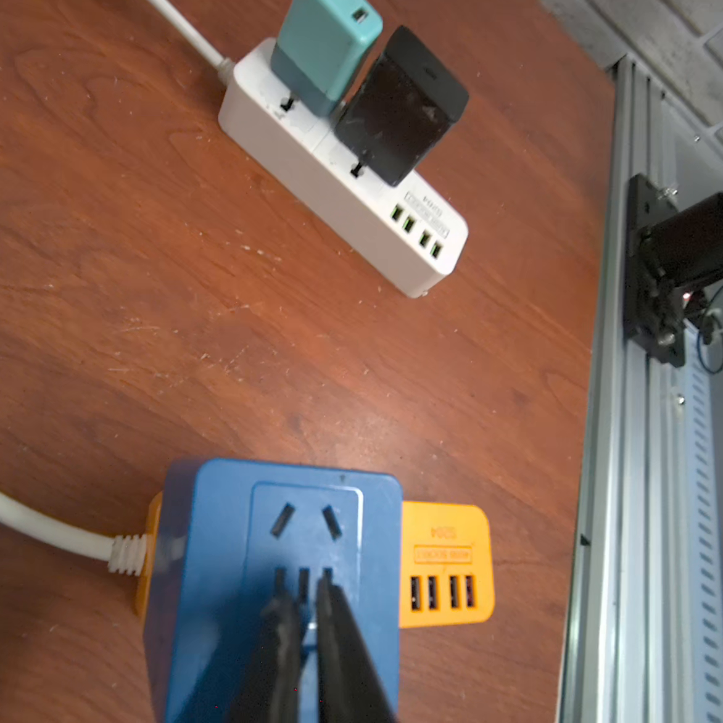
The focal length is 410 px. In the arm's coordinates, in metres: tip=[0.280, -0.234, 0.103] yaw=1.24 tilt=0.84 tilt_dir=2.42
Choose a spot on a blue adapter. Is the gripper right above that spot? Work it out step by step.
Blue adapter: at (219, 560)
Going straight down, the gripper lands at: (311, 595)
Gap right in the image ≈ -0.023 m
Gap up in the image ≈ 0.009 m
Image right, in the arm's axes = (cos(yaw), sin(yaw)) = (cos(1.24), sin(1.24)) = (0.325, 0.946)
Image up, in the arm's axes = (-sin(yaw), cos(yaw)) = (-0.946, 0.325)
Move = gap right * image right + gap up * image up = -0.023 * (0.325, 0.946) + 0.009 * (-0.946, 0.325) = (-0.016, -0.019) m
Target = tip + move = (0.280, -0.234) + (-0.016, -0.019) = (0.264, -0.253) m
Distance to move = sqrt((-0.016)^2 + (-0.019)^2) = 0.025 m
Lined up (within 0.02 m)? 0.025 >= 0.02, so no
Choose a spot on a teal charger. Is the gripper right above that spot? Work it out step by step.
Teal charger: at (322, 41)
Going straight down, the gripper lands at: (311, 595)
Gap right in the image ≈ 0.021 m
Gap up in the image ≈ 0.213 m
Image right, in the arm's axes = (cos(yaw), sin(yaw)) = (cos(1.24), sin(1.24)) = (0.325, 0.946)
Image up, in the arm's axes = (-sin(yaw), cos(yaw)) = (-0.946, 0.325)
Move = gap right * image right + gap up * image up = 0.021 * (0.325, 0.946) + 0.213 * (-0.946, 0.325) = (-0.195, 0.089) m
Target = tip + move = (0.280, -0.234) + (-0.195, 0.089) = (0.085, -0.145) m
Distance to move = sqrt((-0.195)^2 + 0.089^2) = 0.214 m
Lined up (within 0.02 m)? 0.214 >= 0.02, so no
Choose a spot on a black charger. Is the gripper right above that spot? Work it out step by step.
Black charger: at (400, 104)
Going straight down, the gripper lands at: (311, 595)
Gap right in the image ≈ 0.060 m
Gap up in the image ≈ 0.189 m
Image right, in the arm's axes = (cos(yaw), sin(yaw)) = (cos(1.24), sin(1.24)) = (0.325, 0.946)
Image up, in the arm's axes = (-sin(yaw), cos(yaw)) = (-0.946, 0.325)
Move = gap right * image right + gap up * image up = 0.060 * (0.325, 0.946) + 0.189 * (-0.946, 0.325) = (-0.159, 0.118) m
Target = tip + move = (0.280, -0.234) + (-0.159, 0.118) = (0.121, -0.116) m
Distance to move = sqrt((-0.159)^2 + 0.118^2) = 0.198 m
Lined up (within 0.02 m)? 0.198 >= 0.02, so no
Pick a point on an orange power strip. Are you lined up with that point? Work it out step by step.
Orange power strip: at (445, 541)
Going straight down, the gripper lands at: (311, 595)
Gap right in the image ≈ 0.095 m
Gap up in the image ≈ 0.001 m
Image right, in the arm's axes = (cos(yaw), sin(yaw)) = (cos(1.24), sin(1.24)) = (0.325, 0.946)
Image up, in the arm's axes = (-sin(yaw), cos(yaw)) = (-0.946, 0.325)
Move = gap right * image right + gap up * image up = 0.095 * (0.325, 0.946) + 0.001 * (-0.946, 0.325) = (0.030, 0.090) m
Target = tip + move = (0.280, -0.234) + (0.030, 0.090) = (0.310, -0.144) m
Distance to move = sqrt(0.030^2 + 0.090^2) = 0.095 m
Lined up (within 0.02 m)? 0.095 >= 0.02, so no
